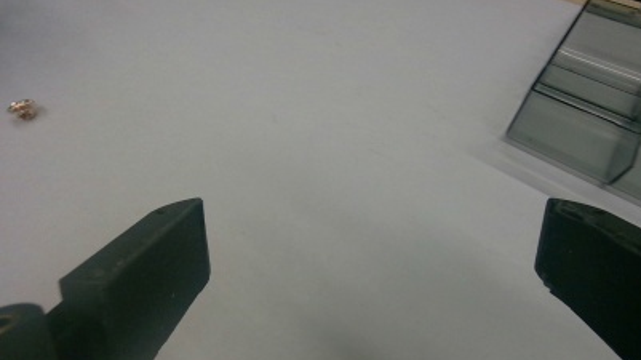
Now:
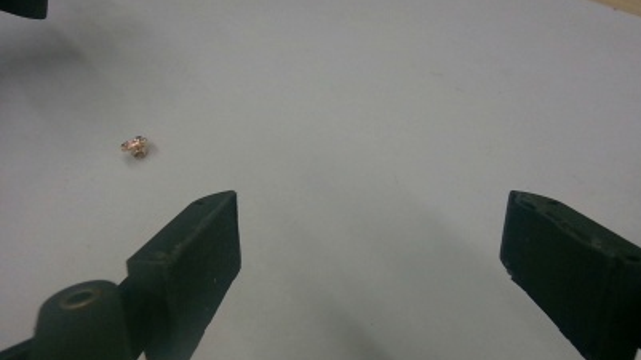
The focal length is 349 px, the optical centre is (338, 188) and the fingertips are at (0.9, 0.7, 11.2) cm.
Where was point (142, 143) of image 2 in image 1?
[29, 105]
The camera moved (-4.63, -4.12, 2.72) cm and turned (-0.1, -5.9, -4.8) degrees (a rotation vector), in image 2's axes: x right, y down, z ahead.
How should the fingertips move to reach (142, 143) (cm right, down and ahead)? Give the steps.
In image 1: (29, 105)
Lens distortion: small
With the camera's turn undone = (29, 105) rotated by (0.1, 5.9, 4.8) degrees = (95, 89)
Parallax in y = 89 - 143 = -54 px
Pixels from centre = 89 - 188 = -99 px
Depth = (focal length * move down - pixels from centre * move ahead) / parallax = (349 * (-4.12) - (-99) * 2.72) / (-54) = (-1437.88 - (-269.28)) / (-54) = -1168.6 / (-54) = 21.6 cm
Right of the camera = (x - centre x) * depth / focal length = (142 - 338) * 21.6 / 349 = -12.1 cm
Down from the camera = (y - centre y) * depth / focal length = (143 - 188) * 21.6 / 349 = -2.8 cm
Offset = (right, down, depth) - fingertips = (-12.1, -2.8, 21.6) - (0.9, 0.7, 11.2) = (-13.0, -3.5, 10.4) cm
Between the fingers? no
